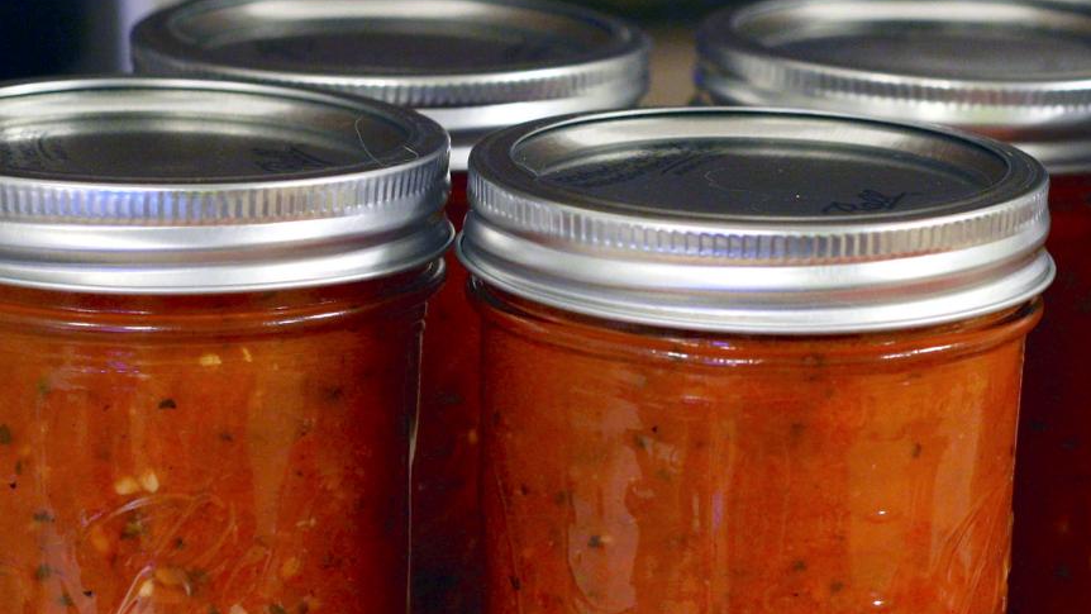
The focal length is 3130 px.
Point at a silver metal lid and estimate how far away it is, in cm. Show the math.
Pixel: (757, 220)
Endpoints: (475, 210), (1043, 229)
Size in the image = √((1043 − 475)² + (229 − 210)²) = 568 px
Actual size ≈ 8.5 cm
Distance from the camera = focal length × actual size ÷ size in the image = 3130 × 8.5 ÷ 568 = 46.8 cm
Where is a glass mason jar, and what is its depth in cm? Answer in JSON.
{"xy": [753, 510], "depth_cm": 46.7}
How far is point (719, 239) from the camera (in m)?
0.45
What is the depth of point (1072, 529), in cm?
57.3
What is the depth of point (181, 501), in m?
0.47
